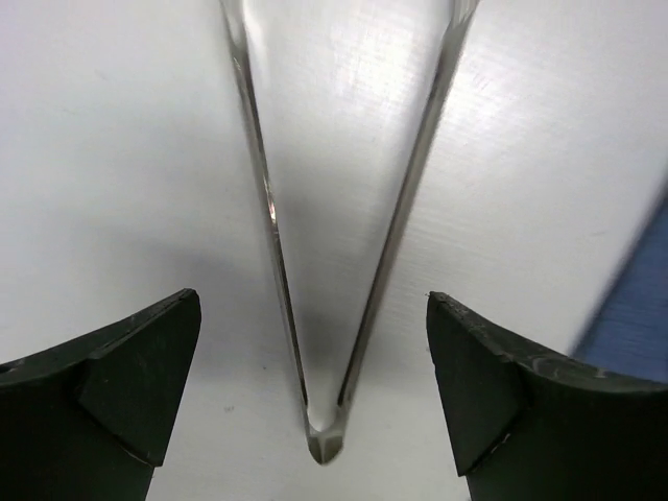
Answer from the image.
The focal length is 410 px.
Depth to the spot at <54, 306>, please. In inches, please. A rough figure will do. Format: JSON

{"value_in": 9}

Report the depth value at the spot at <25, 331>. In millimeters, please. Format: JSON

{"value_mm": 228}

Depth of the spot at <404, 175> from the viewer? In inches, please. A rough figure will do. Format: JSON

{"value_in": 8}

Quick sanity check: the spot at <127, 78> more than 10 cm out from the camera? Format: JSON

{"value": true}

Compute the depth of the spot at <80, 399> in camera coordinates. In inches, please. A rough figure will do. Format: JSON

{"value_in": 3}

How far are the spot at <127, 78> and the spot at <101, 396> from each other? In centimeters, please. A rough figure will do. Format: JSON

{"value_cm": 16}

